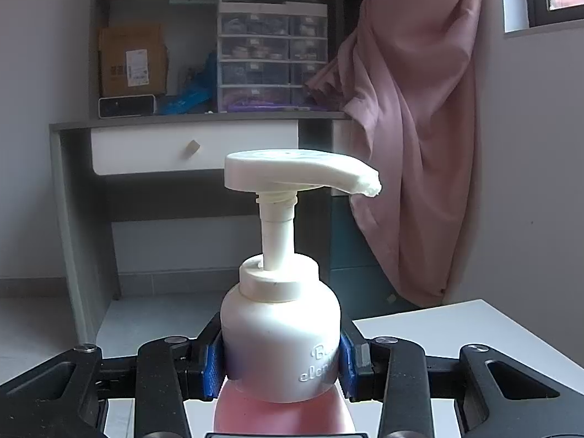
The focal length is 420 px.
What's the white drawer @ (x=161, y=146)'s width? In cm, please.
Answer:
13.8
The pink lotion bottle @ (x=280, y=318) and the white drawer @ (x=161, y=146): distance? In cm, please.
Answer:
113.3
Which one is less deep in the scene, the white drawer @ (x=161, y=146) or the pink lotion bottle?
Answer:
pink lotion bottle
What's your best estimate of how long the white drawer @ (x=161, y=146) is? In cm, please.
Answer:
61.2
